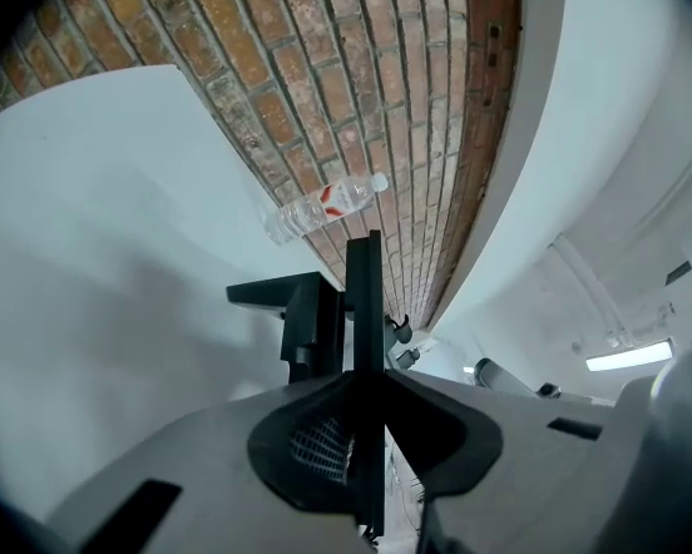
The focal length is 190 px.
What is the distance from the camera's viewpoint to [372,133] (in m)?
0.364

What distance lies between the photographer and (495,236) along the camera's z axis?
665 mm

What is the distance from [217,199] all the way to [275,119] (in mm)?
211

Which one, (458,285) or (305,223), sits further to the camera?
(458,285)

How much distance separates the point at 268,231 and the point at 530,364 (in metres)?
2.360

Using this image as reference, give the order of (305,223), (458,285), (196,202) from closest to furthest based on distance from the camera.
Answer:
1. (196,202)
2. (305,223)
3. (458,285)

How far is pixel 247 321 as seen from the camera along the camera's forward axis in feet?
0.606

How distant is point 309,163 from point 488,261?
1.004 meters

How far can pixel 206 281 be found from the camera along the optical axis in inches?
5.97

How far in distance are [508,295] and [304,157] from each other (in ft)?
6.837

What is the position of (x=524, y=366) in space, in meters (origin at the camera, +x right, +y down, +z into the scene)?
(1.801, 0.928, 1.330)

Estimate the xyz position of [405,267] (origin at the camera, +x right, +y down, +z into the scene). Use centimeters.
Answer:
(30.5, -4.9, 93.8)

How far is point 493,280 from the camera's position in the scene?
1.180 metres

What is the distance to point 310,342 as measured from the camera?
11.6cm

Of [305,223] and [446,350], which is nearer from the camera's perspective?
[305,223]

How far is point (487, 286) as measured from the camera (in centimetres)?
128.2

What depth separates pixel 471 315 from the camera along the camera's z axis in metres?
1.921

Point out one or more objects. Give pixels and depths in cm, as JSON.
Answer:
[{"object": "handset", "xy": [365, 292], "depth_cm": 10.9}]
